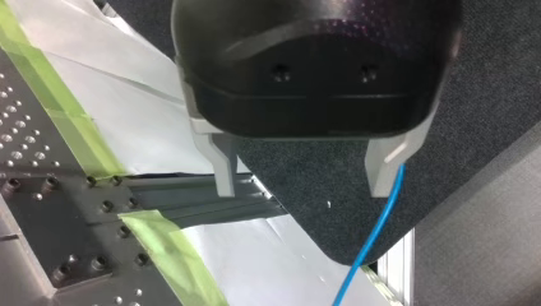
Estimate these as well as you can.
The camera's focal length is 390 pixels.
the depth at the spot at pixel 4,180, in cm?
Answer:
The depth is 28.8 cm.
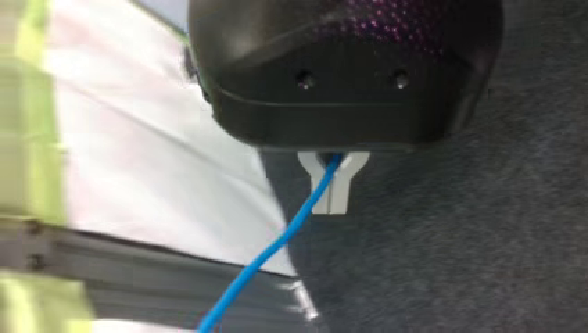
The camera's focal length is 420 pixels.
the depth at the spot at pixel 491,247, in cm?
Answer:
The depth is 42.1 cm.
